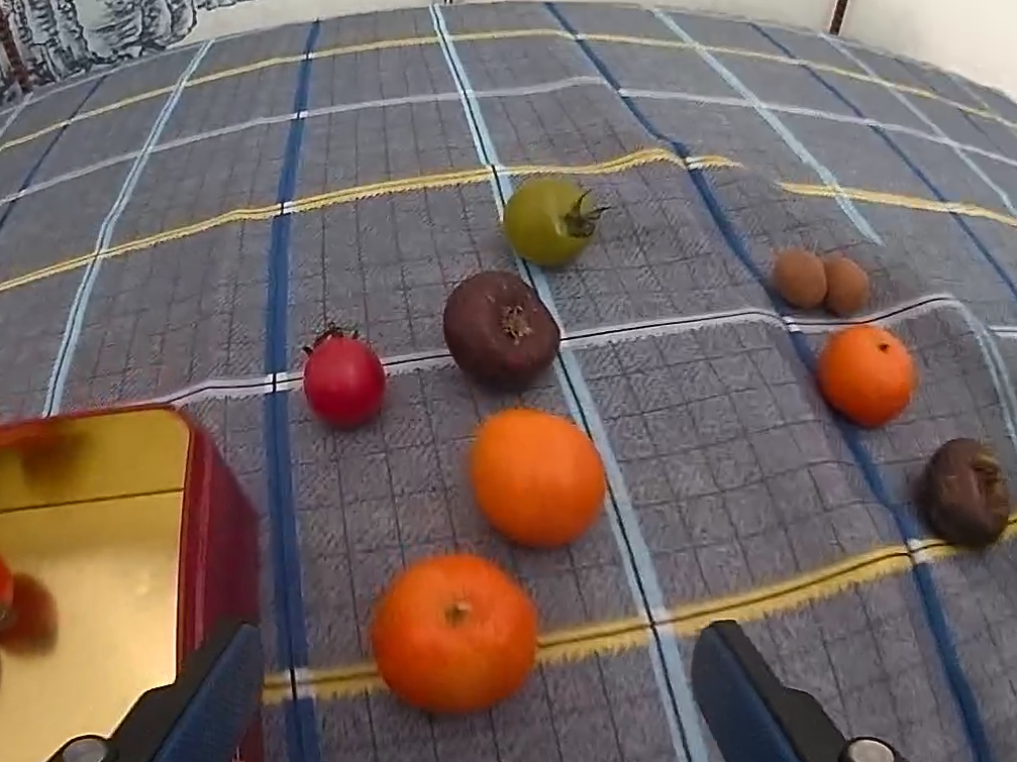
Any idea how wide the red tomato located at <342, 379> is in cm? No need to be exact. Format: JSON
=> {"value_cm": 3}
What's the distance from my viewpoint to the green tomato located at <550, 220> in cm? No need to be exact. Format: JSON
=> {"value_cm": 23}
How wide is the dark brown fruit located at <500, 329>, for grasping purposes in cm? No need to be exact. Format: JSON
=> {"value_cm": 4}
What's the distance from my viewpoint to the red tomato located at <342, 379> in cm? No need to be exact. Format: JSON
=> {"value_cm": 19}
the green tomato located at <550, 220>, width
In cm, please. No need to be exact. Format: JSON
=> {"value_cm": 4}
Tell me the distance from the viewpoint to the dark brown fruit located at <500, 329>. In cm, please. No need to be exact. Format: JSON
=> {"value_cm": 20}
